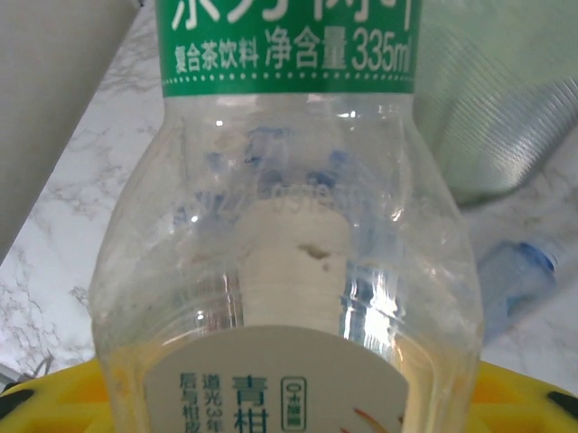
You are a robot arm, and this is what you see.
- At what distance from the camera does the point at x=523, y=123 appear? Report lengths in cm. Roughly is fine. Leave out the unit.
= 22
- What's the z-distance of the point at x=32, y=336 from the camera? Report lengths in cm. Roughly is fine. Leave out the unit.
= 47
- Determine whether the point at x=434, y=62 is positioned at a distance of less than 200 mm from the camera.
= yep
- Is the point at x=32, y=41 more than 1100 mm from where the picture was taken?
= nope
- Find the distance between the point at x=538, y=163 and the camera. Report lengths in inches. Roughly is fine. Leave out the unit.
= 12
